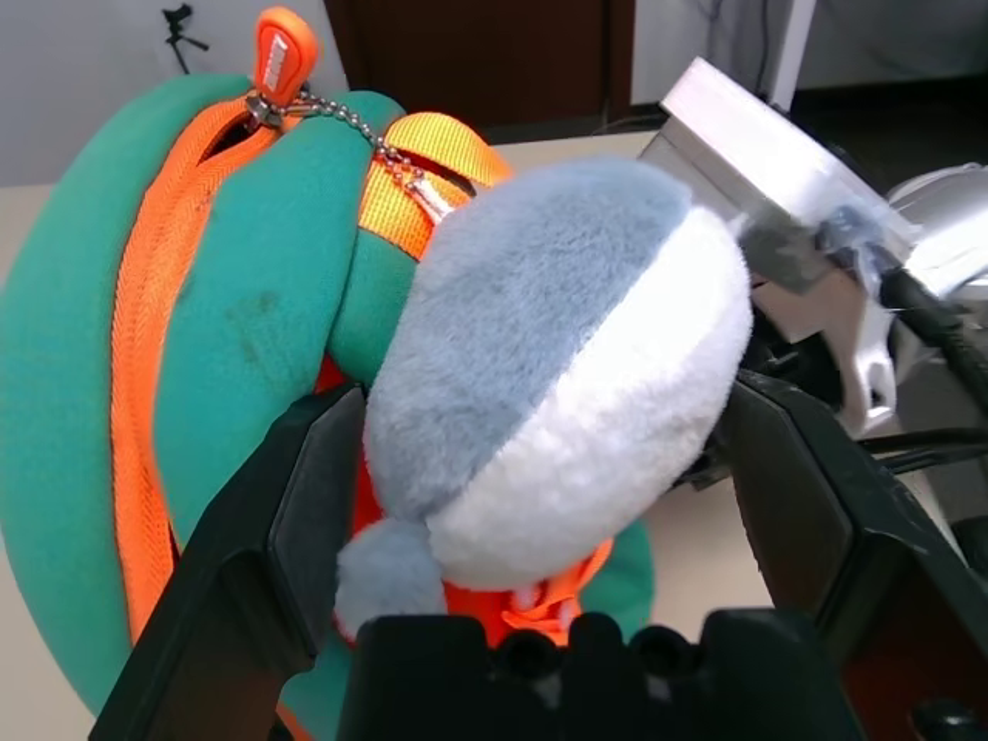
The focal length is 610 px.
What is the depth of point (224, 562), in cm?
7.4
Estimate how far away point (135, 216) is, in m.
0.12
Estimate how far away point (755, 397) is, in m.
0.10
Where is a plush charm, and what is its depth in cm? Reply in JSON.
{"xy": [542, 372], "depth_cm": 9.3}
